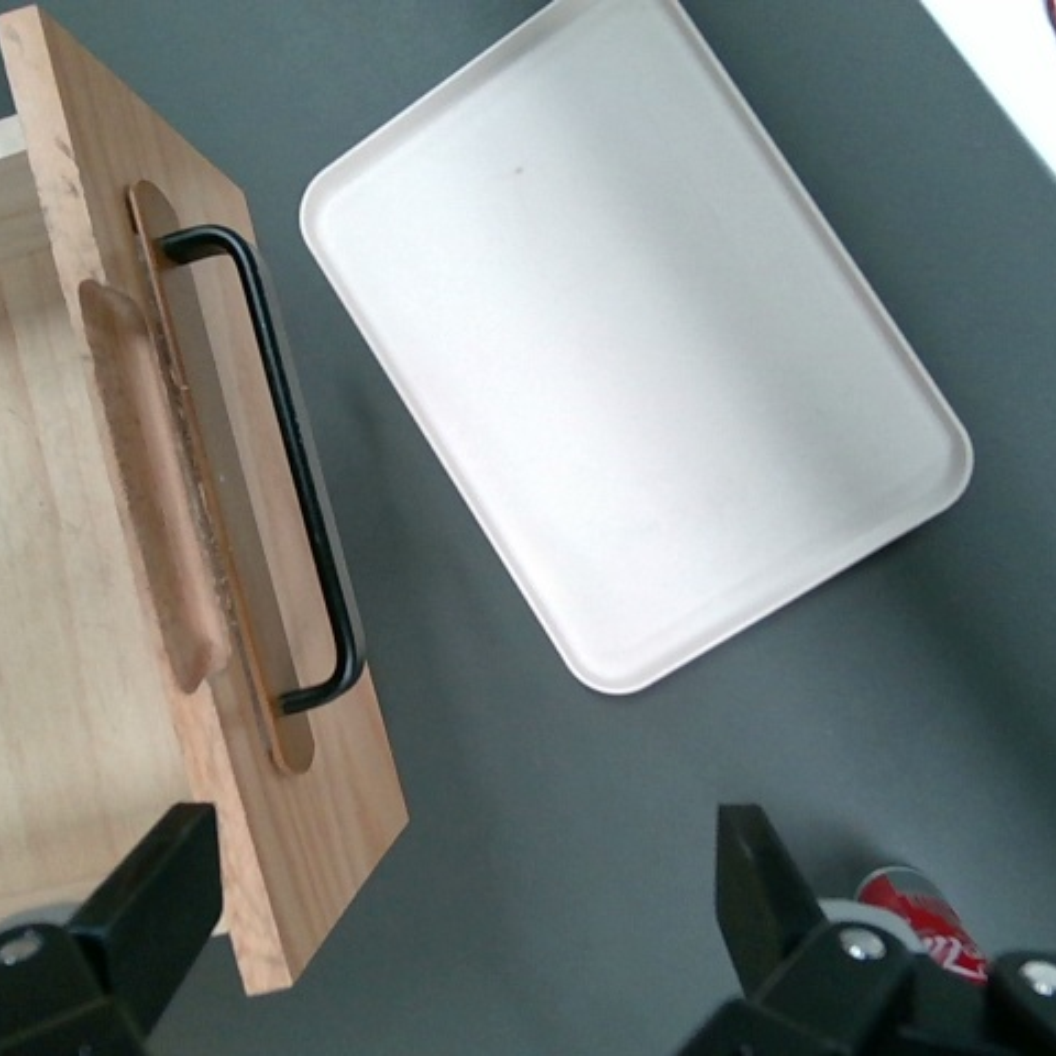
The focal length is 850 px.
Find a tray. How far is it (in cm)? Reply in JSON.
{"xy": [656, 331], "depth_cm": 52.1}
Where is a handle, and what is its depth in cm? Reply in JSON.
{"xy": [309, 498], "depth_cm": 27.4}
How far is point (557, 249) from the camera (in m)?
0.529
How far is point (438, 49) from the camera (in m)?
0.538
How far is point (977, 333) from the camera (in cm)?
49.6
